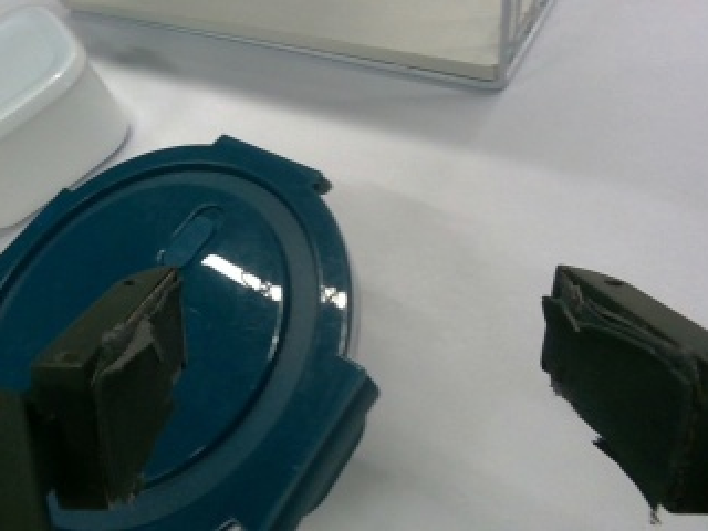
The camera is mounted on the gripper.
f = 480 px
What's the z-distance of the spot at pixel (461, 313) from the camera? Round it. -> 21 cm
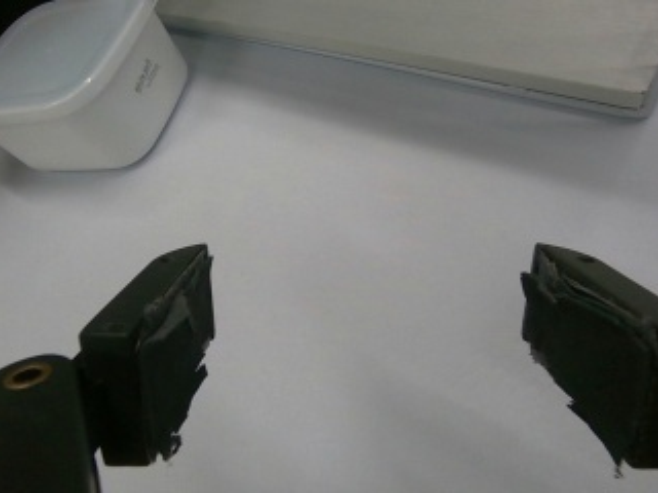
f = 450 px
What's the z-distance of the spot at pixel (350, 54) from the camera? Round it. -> 28 cm
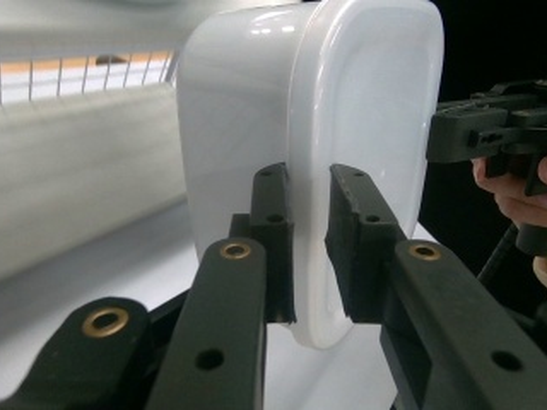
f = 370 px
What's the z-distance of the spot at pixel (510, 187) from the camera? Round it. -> 23 cm
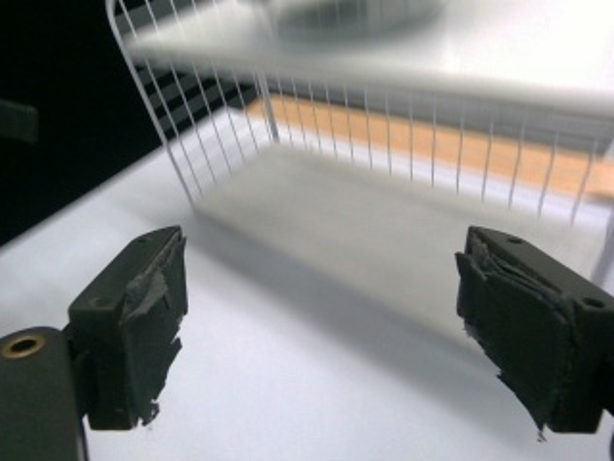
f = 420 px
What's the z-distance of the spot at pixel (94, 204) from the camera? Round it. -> 55 cm
